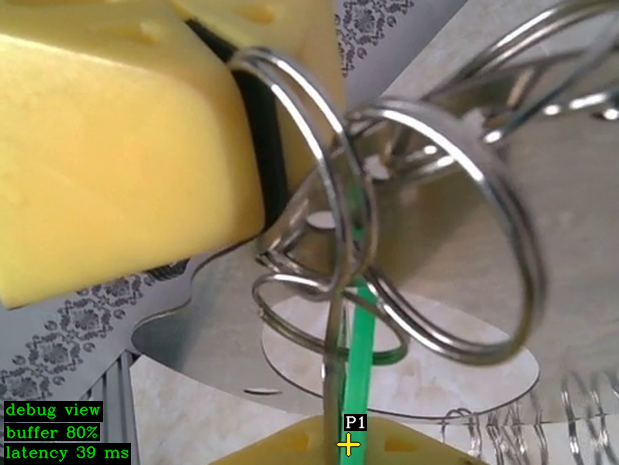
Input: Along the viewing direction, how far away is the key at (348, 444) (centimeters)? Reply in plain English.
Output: Along the camera's viewing axis, the key at (348, 444) is 6.6 centimetres out.
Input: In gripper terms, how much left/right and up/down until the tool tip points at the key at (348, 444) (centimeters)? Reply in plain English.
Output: Lining up the fingers on the key at (348, 444) means moving them 0.0 centimetres left and 2.1 centimetres up.
